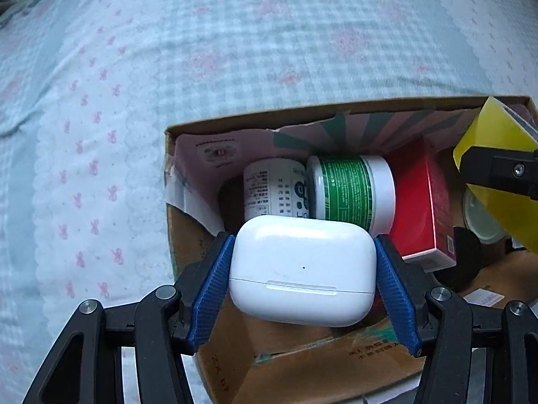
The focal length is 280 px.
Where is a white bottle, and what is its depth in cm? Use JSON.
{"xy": [272, 188], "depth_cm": 18.4}
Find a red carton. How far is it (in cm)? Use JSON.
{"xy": [422, 203], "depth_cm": 17.9}
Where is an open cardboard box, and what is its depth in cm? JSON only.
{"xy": [231, 385], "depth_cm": 11.7}
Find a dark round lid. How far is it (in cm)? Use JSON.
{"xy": [468, 258], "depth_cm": 18.9}
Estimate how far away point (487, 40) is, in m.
0.334
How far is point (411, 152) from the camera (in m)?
0.207
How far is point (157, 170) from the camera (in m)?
0.222
